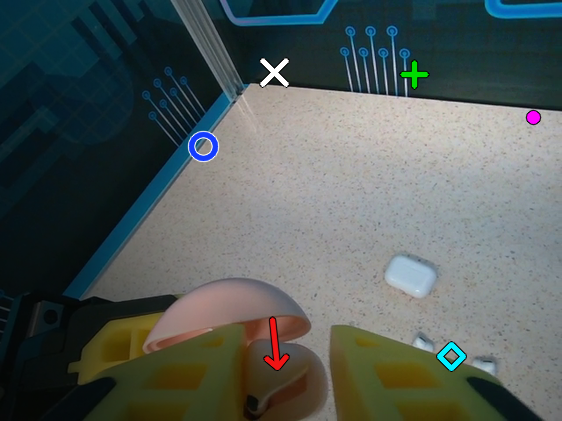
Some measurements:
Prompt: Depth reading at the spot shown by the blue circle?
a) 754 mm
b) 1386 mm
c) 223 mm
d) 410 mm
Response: a) 754 mm

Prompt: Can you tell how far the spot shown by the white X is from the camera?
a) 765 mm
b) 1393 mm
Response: a) 765 mm

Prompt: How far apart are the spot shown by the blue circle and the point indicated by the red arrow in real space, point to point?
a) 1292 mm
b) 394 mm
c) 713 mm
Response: c) 713 mm

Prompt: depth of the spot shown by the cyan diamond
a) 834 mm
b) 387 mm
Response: b) 387 mm

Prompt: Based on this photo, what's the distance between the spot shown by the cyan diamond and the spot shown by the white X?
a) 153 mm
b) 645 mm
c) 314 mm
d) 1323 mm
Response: b) 645 mm

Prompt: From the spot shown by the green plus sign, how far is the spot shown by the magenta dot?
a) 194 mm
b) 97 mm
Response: a) 194 mm

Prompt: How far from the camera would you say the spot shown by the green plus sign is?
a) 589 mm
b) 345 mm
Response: a) 589 mm

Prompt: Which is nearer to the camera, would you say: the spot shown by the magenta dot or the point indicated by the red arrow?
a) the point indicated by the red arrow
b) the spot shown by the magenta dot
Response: a) the point indicated by the red arrow

